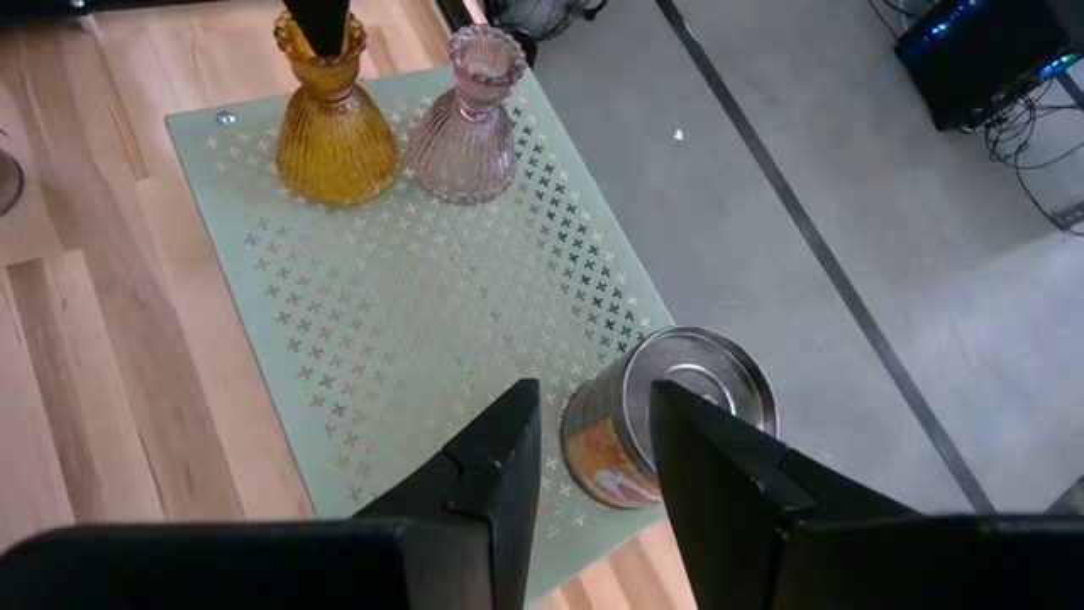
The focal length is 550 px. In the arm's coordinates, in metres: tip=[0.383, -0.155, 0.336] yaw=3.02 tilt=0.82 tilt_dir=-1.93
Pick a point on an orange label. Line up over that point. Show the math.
Orange label: pixel (607, 461)
Spot straight below the gripper: (454, 516)
Error right in the picture ≈ 0.051 m
Error up in the picture ≈ 0.012 m
Picture right, in the arm's axes = (cos(yaw), sin(yaw)) = (cos(3.02), sin(3.02)) = (-0.993, 0.121)
Picture up, in the arm's axes = (-sin(yaw), cos(yaw)) = (-0.121, -0.993)
Move = error right * picture right + error up * picture up = 0.051 * (-0.993, 0.121) + 0.012 * (-0.121, -0.993) = (-0.052, -0.006) m
New position = tip + move = (0.383, -0.155) + (-0.052, -0.006) = (0.331, -0.161) m
Distance to move = sqrt((-0.052)^2 + (-0.006)^2) = 0.052 m
Already lined up (within 0.02 m)? 0.052 >= 0.02, so no
